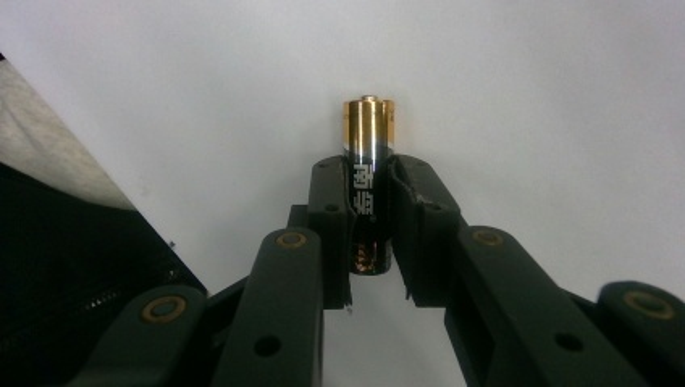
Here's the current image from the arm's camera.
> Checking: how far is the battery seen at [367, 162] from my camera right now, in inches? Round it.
4in.
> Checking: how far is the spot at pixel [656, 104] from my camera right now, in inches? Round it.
4in.
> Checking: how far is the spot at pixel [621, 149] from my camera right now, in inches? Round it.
4in.
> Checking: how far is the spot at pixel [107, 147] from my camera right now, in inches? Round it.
4in.
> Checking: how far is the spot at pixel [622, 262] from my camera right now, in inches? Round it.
4in.
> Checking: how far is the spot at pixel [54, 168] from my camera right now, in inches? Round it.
9in.
